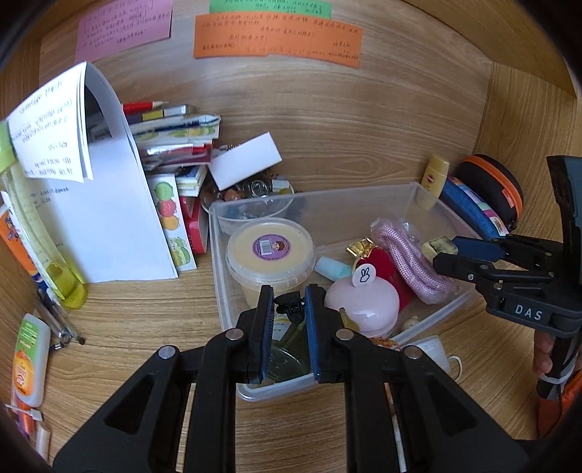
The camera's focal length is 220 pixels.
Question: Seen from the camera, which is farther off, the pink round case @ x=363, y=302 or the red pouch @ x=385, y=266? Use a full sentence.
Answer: Between the red pouch @ x=385, y=266 and the pink round case @ x=363, y=302, the one that lies farther from the camera is the red pouch.

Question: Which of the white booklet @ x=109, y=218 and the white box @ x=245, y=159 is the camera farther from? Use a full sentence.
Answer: When the white booklet @ x=109, y=218 and the white box @ x=245, y=159 are compared by camera distance, the farther is the white box.

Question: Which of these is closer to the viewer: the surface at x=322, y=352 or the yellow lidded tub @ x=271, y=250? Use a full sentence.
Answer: The surface at x=322, y=352 and the yellow lidded tub @ x=271, y=250 differ in depth, and the closer of them is the surface at x=322, y=352.

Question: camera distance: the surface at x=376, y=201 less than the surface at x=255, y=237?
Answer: No.

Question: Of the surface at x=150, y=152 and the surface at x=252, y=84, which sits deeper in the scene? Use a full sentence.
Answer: Between the surface at x=150, y=152 and the surface at x=252, y=84, the object deeper in the scene is the surface at x=252, y=84.

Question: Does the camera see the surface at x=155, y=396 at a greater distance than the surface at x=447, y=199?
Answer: No.

